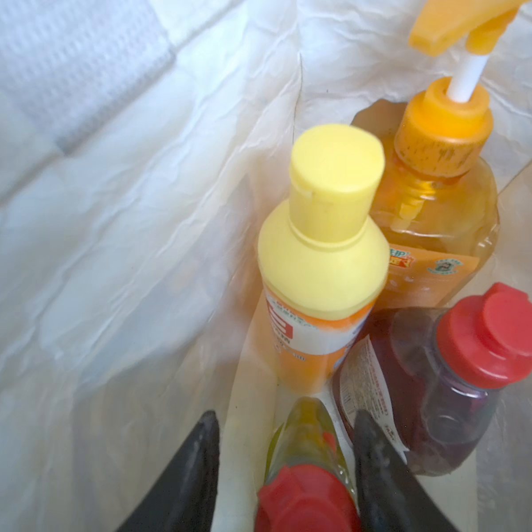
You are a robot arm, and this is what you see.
What is the current distance between the fingertips and the yellow cap seen at <336, 154>?
[A] 13.0 centimeters [B] 8.0 centimeters [C] 4.9 centimeters [D] 21.1 centimeters
B
Is the dark-red bottle within 3 centimeters of the gripper's line of approach?
[A] No [B] Yes
A
Forward distance along the gripper's axis, fingertips to the dark-red bottle?
[A] 1.4 centimeters [B] 2.9 centimeters
B
